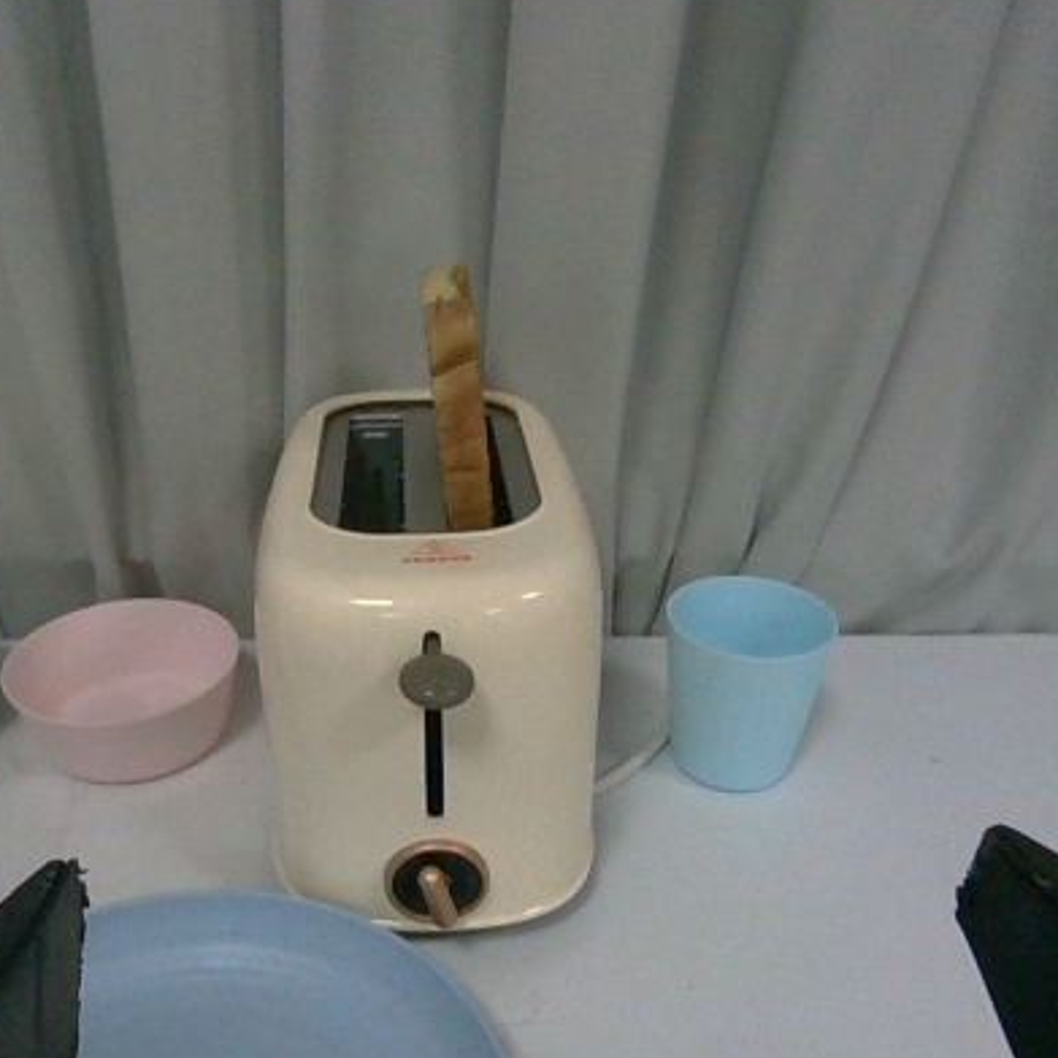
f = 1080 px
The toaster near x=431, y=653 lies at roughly 34.7 centimetres from the camera.
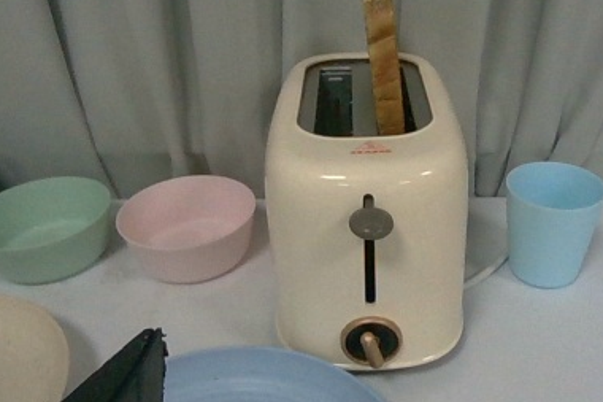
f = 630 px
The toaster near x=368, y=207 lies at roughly 34.5 centimetres from the camera.
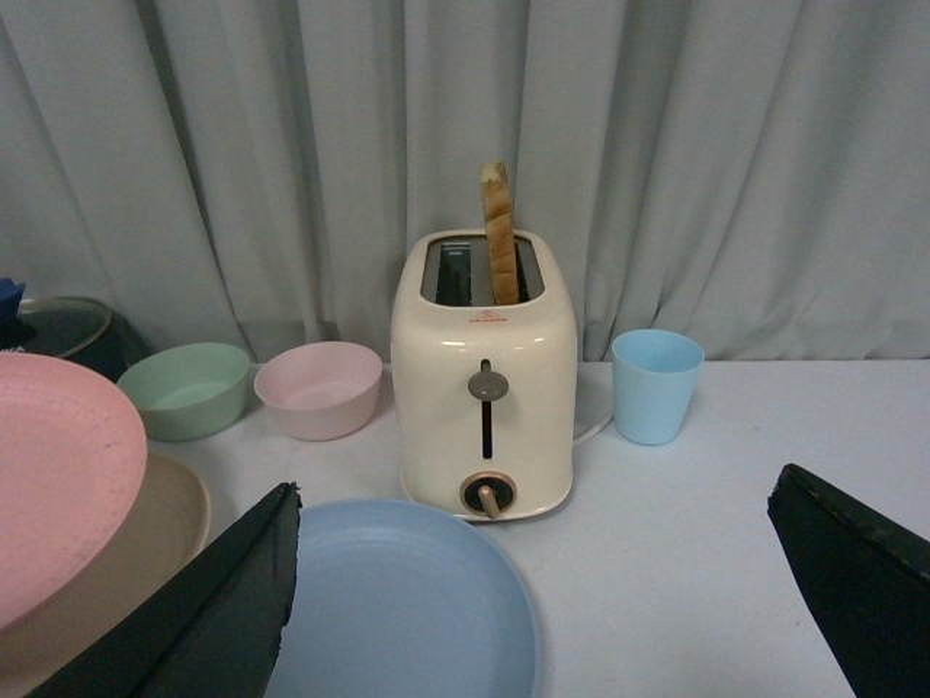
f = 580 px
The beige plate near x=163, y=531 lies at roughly 41.5 centimetres from the camera.
